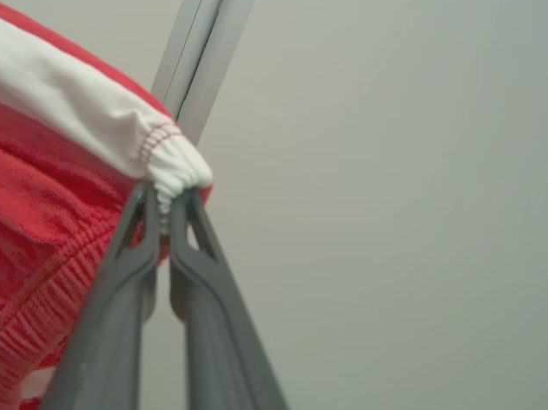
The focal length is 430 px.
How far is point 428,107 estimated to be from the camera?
0.45 meters

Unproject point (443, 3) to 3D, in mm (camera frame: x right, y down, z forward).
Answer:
(160, -196, 442)

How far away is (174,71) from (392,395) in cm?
41.5

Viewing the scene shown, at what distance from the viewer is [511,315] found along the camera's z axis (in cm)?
47.4

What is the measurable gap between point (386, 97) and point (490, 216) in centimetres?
14.8

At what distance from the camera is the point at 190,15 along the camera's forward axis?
0.45 metres

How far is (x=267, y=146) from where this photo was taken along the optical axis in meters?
0.46

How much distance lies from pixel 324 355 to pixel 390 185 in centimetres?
19.3

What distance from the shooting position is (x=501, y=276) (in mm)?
468

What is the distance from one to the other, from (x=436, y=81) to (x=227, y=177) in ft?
0.74

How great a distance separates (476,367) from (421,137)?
23.4cm

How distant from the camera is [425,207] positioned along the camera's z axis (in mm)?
463

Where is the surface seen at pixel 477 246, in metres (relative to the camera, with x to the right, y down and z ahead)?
(0.189, 0.038, 0.465)

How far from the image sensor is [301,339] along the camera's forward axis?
48.5 centimetres

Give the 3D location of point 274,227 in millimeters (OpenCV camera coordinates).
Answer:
(-1, 23, 471)

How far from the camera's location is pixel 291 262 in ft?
1.56

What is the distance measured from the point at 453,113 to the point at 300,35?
16.6 centimetres

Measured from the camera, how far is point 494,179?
0.46 metres
